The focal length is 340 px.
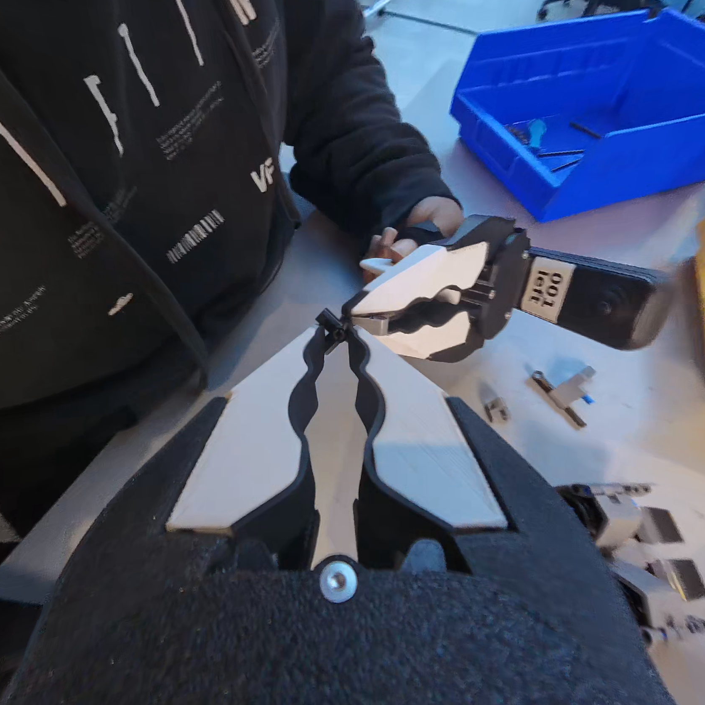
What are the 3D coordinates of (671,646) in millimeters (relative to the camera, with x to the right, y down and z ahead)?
(193, 179, 207)

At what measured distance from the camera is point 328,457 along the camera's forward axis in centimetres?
25.2

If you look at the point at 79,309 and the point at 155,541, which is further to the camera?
the point at 79,309

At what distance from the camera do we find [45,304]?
16.2cm

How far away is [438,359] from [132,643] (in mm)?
193

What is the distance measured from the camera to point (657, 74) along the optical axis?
476 millimetres

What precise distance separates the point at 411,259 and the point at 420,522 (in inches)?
5.49

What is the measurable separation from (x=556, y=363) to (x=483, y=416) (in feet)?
0.293

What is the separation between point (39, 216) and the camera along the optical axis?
14.7cm

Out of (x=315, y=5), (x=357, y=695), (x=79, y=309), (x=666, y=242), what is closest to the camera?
(x=357, y=695)

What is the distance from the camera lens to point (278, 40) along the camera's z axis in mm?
252

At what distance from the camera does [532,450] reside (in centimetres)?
26.4

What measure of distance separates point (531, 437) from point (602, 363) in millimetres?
105

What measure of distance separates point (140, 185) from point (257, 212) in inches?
3.91

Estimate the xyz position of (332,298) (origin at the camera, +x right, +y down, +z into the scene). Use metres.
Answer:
(-0.020, -0.052, 0.328)

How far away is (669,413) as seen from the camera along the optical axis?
286 mm

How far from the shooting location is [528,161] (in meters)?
0.367

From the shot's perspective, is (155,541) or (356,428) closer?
(155,541)

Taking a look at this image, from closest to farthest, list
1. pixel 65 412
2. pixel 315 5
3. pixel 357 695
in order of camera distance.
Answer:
pixel 357 695 → pixel 65 412 → pixel 315 5

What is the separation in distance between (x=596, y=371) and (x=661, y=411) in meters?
0.055

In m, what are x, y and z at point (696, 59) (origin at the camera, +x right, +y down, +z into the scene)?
(0.419, -0.357, 0.441)

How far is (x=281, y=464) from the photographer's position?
0.074 m
